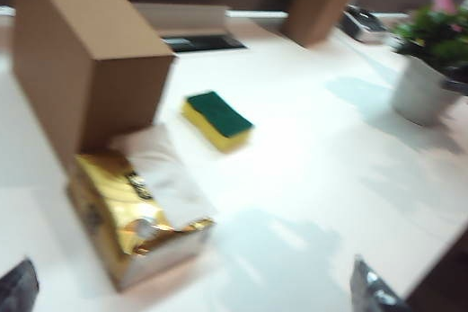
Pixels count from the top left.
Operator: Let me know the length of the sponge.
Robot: 10.9 cm
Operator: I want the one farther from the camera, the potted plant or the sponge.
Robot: The potted plant
